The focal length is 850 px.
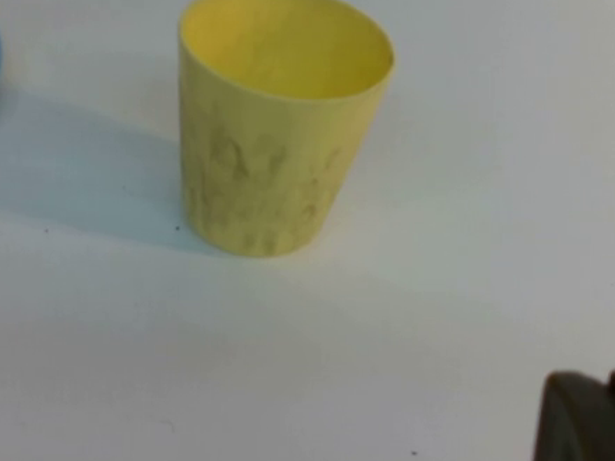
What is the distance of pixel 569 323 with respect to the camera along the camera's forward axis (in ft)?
1.16

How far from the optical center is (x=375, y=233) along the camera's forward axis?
0.36 m

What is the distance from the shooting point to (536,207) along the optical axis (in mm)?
402

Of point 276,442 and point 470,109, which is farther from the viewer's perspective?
point 470,109

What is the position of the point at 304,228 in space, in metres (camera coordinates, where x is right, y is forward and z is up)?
(-0.001, 0.332, 0.001)

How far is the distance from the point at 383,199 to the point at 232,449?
5.83 inches

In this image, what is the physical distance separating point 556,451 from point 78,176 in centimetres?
27.4

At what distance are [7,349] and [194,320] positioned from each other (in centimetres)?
6.6

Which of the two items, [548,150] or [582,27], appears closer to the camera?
[548,150]

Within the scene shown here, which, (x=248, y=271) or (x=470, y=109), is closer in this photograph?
(x=248, y=271)

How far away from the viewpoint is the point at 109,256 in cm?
32.1

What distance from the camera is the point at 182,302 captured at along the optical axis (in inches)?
12.33

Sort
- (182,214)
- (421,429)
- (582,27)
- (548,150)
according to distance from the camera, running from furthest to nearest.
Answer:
1. (582,27)
2. (548,150)
3. (182,214)
4. (421,429)

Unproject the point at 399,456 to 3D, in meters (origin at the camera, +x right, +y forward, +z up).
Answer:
(0.030, 0.288, -0.075)

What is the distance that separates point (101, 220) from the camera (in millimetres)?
333

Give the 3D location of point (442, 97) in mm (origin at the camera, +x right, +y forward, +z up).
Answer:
(72, 455, 71)

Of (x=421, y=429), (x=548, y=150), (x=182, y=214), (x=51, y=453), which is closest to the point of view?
(x=51, y=453)

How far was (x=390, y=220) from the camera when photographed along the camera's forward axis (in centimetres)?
37.3

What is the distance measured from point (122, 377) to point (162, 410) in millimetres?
18

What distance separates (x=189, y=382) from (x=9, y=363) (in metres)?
0.06

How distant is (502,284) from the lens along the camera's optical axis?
1.182ft

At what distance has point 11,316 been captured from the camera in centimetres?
29.1
